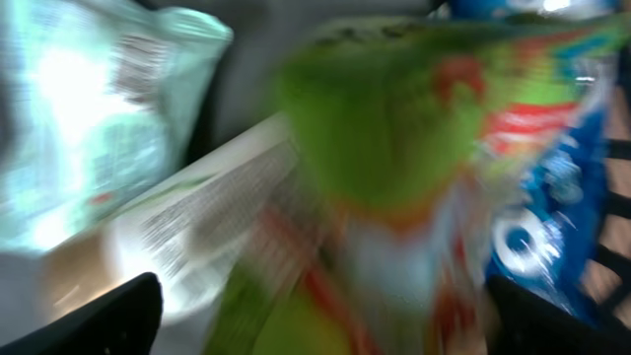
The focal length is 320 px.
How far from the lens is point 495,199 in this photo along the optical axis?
137mm

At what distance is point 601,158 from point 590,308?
0.068 meters

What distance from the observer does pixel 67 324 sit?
0.205 ft

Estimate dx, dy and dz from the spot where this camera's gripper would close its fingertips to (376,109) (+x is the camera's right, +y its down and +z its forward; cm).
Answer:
(2.4, -6.1, 3.0)

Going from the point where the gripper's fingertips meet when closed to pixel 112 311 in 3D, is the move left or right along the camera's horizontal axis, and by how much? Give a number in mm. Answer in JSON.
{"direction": "left", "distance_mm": 44}

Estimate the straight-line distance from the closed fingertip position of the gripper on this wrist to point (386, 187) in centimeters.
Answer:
5.2

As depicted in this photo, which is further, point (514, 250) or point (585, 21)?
point (514, 250)

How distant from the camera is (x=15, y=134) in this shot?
151mm

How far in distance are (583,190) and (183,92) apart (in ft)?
0.582

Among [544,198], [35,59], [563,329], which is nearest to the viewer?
[563,329]

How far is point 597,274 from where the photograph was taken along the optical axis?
15.1 centimetres

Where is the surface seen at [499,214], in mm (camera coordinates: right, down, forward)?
(80, 16, 140)

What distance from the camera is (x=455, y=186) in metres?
0.130

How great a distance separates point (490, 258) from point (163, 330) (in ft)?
0.581

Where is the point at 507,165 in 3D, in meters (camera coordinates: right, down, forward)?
(0.080, -0.006, 0.133)

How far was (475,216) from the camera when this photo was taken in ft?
0.443

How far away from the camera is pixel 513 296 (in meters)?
0.078

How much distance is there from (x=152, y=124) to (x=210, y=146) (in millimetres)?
34

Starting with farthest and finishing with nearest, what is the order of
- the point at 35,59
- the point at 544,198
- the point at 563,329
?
1. the point at 544,198
2. the point at 35,59
3. the point at 563,329

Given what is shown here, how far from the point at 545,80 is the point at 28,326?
0.279m

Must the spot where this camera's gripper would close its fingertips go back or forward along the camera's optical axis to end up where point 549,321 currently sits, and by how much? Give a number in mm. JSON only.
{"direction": "back", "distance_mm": 29}

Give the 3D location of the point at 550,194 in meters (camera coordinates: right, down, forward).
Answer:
(0.102, 0.007, 0.138)

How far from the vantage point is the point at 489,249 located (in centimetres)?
14.1

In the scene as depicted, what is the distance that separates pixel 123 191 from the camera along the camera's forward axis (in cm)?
13.4

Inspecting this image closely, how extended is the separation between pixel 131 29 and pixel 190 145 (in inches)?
2.13

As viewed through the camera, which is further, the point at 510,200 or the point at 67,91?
the point at 510,200

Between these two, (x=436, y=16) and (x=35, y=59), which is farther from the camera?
(x=436, y=16)
